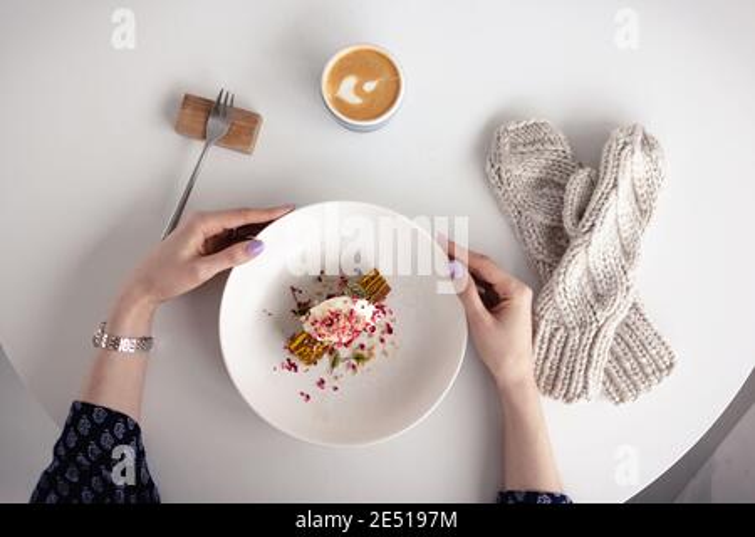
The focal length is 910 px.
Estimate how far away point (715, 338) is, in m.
0.939
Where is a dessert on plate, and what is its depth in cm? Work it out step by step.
Position in the image: (344, 323)
Edge pixels: (297, 358), (390, 291)
Apparent span = √((390 - 297)² + (358 - 291)²) = 115 px
Real span ≈ 11.3 cm
Depth = focal length · real span / apparent span = 910 · 11.3 / 115 = 89.4 cm
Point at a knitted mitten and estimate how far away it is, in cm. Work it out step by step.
Position in the image: (544, 242)
Edge pixels: (510, 125), (635, 396)
Apparent span = √((635 - 510)² + (396 - 125)²) = 298 px
Real span ≈ 30.9 cm
Depth = focal length · real span / apparent span = 910 · 30.9 / 298 = 94.4 cm
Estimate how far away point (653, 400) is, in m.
0.930
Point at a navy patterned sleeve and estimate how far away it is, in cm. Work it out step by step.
Position in the image: (98, 462)
Edge pixels: (39, 479), (143, 452)
Apparent span = √((143 - 39)² + (479 - 452)²) = 107 px
Real span ≈ 10.5 cm
Depth = focal length · real span / apparent span = 910 · 10.5 / 107 = 89.3 cm
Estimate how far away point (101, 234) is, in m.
0.946
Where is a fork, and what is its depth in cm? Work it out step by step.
Position in the image: (210, 140)
Edge pixels: (165, 237), (230, 93)
Apparent span = √((230 - 165)² + (237 - 93)²) = 158 px
Real span ≈ 16.4 cm
Depth = focal length · real span / apparent span = 910 · 16.4 / 158 = 94.5 cm
